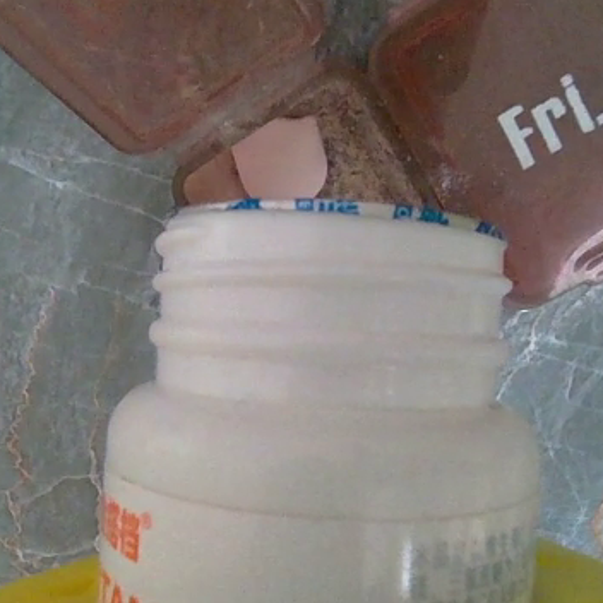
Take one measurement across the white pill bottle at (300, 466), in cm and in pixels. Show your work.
Actual size ≈ 4.1 cm
Edges: (107, 461), (537, 474)
Size in pixels = √((537 − 107)² + (474 − 461)²) = 430 px
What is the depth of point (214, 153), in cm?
8.0
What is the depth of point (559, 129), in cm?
7.5
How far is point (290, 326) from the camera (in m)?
0.06
